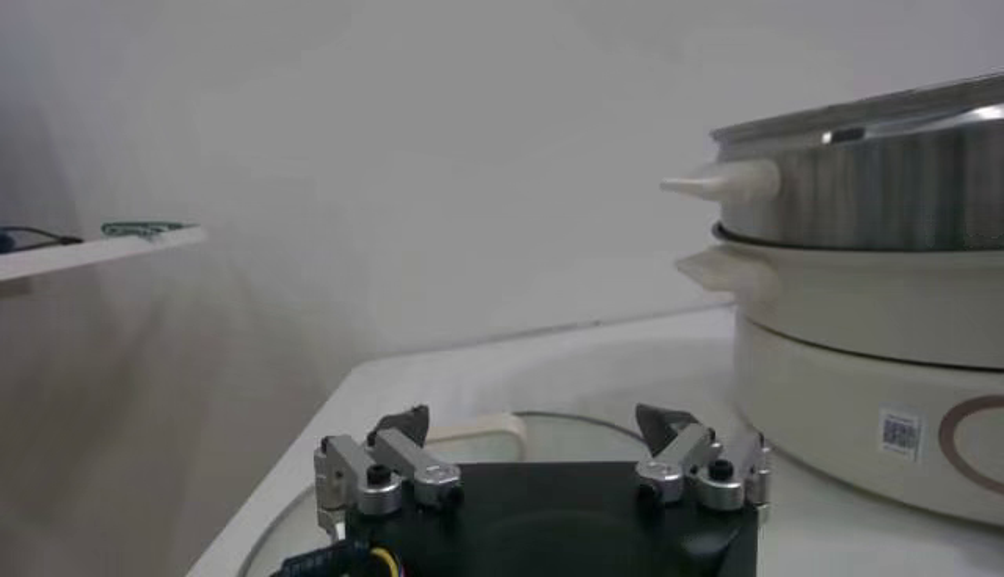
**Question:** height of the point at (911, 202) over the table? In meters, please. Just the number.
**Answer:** 0.171

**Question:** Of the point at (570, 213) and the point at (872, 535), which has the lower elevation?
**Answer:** point at (872, 535)

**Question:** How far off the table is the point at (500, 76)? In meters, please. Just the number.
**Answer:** 0.330

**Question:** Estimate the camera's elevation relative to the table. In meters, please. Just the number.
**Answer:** 0.208

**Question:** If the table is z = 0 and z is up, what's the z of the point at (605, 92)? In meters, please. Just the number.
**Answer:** 0.293

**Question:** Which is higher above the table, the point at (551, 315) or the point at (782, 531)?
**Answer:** point at (551, 315)

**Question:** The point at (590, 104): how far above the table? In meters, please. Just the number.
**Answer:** 0.282

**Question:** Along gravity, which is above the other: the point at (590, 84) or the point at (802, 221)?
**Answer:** point at (590, 84)

